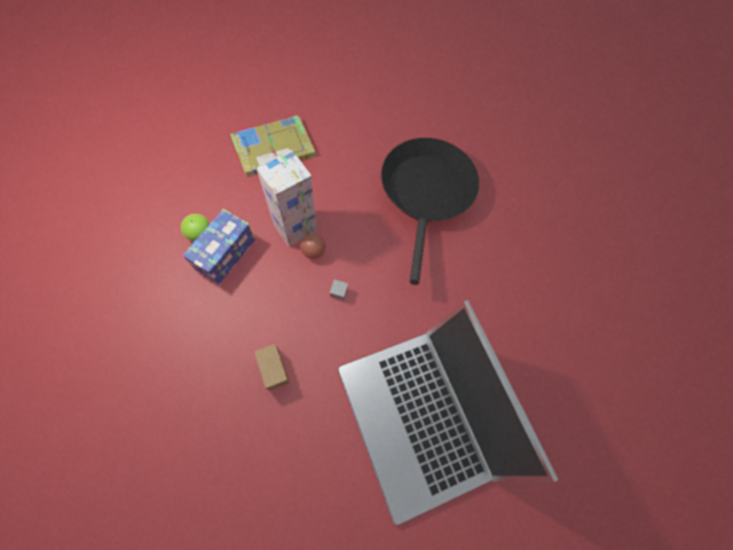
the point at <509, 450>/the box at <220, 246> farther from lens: box at <220, 246>
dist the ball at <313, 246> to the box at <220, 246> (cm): 19.1
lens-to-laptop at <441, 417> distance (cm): 80.6
